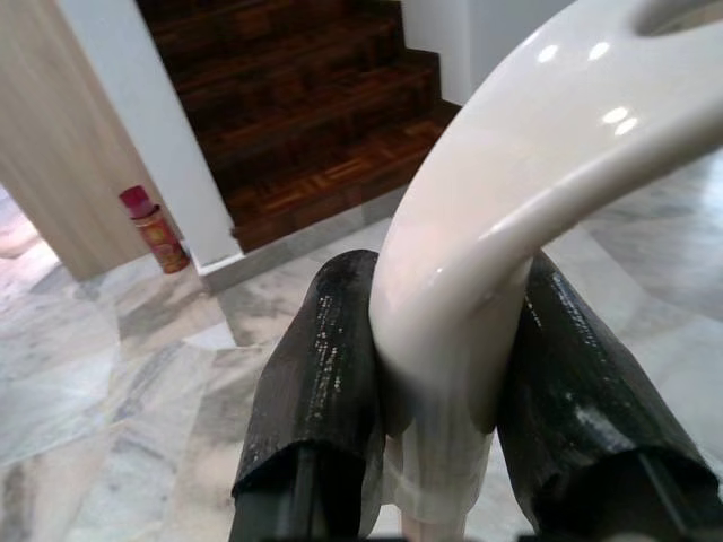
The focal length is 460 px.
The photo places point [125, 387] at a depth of 116.3 cm.
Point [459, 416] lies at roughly 6.9 cm from the camera.
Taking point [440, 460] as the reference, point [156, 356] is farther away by 115.6 cm.
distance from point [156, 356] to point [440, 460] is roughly 130.6 cm
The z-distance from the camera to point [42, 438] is 109.0 cm.
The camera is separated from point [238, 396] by 105.9 cm.
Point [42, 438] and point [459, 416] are 134.3 cm apart.
